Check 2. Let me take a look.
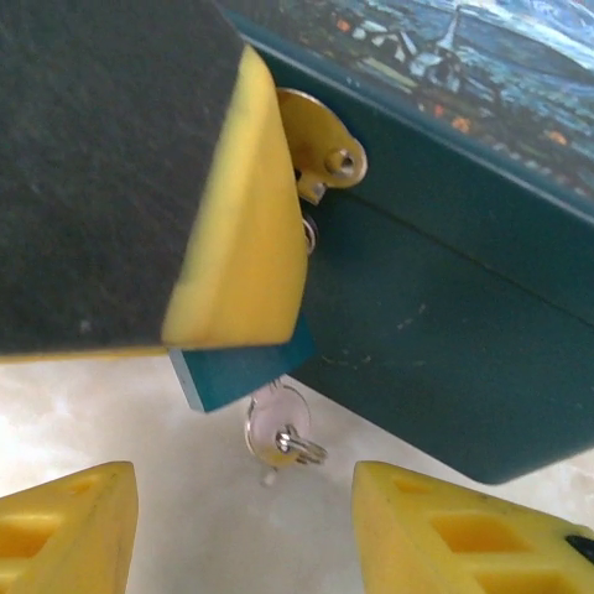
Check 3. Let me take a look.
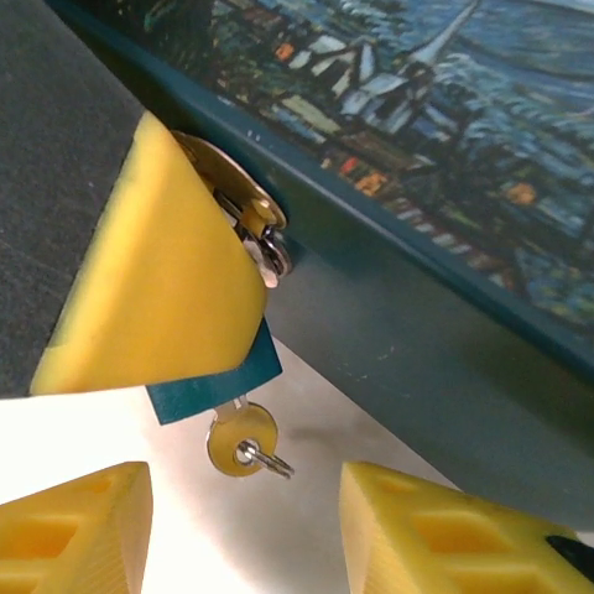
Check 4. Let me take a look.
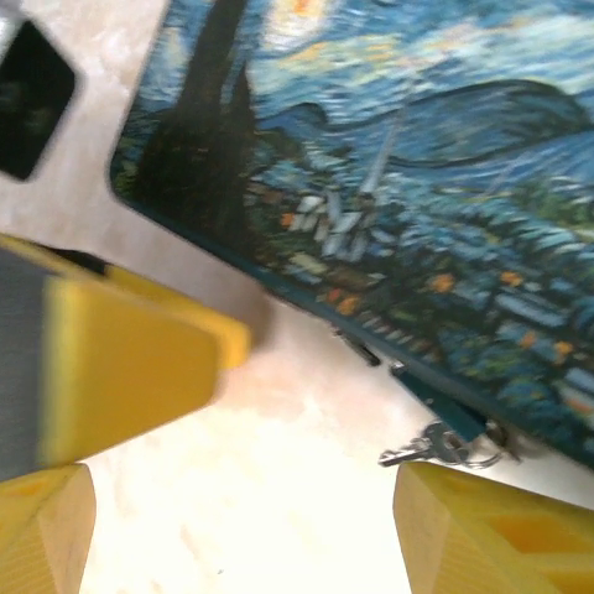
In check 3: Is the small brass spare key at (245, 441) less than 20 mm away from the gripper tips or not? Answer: Yep.
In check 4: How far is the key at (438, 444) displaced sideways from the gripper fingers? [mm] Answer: right by 57
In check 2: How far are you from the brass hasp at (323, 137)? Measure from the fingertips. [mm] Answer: 65
